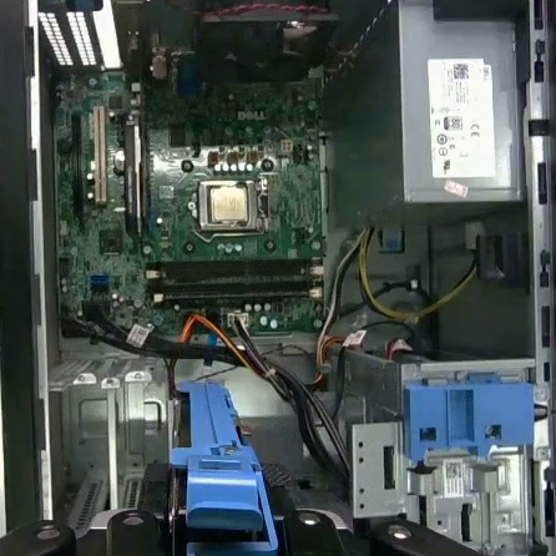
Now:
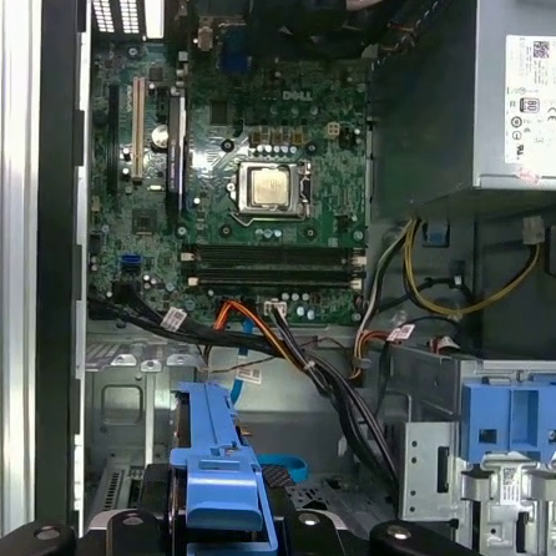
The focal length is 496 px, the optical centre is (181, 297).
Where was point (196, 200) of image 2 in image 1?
[159, 219]
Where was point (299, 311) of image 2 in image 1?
[263, 320]
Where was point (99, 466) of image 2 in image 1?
[77, 478]
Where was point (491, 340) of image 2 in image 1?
[446, 341]
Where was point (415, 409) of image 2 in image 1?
[368, 410]
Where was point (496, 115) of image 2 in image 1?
[423, 134]
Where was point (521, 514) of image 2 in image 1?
[465, 505]
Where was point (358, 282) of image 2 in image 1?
[317, 290]
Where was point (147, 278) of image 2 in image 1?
[115, 296]
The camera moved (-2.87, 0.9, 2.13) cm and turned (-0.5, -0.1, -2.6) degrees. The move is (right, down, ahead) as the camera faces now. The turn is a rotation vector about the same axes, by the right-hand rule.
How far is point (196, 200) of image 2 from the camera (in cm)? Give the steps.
Match in image 1: (159, 219)
Lens distortion: small
With the camera's turn undone = (159, 219) rotated by (0.5, 0.1, 2.6) degrees = (164, 214)
Parallax in x = 164 - 196 = -32 px
Pixels from centre = 164 - 181 = -17 px
Depth = (focal length × move right - pixels from centre × move ahead) / parallax = (496 × (-2.87) - (-17) × 2.13) / (-32) = (-1423.52 - (-36.21)) / (-32) = -1387.31 / (-32) = 43.4 cm
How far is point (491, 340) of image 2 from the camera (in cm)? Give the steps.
Match in image 1: (446, 341)
Lens distortion: small
With the camera's turn undone = (446, 341) rotated by (0.5, 0.1, 2.6) degrees = (445, 349)
Parallax in x = 445 - 491 = -46 px
Pixels from centre = 445 - 181 = 264 px
Depth = (focal length × move right - pixels from centre × move ahead) / parallax = (496 × (-2.87) - 264 × 2.13) / (-46) = (-1423.52 - 562.32) / (-46) = -1985.84 / (-46) = 43.2 cm
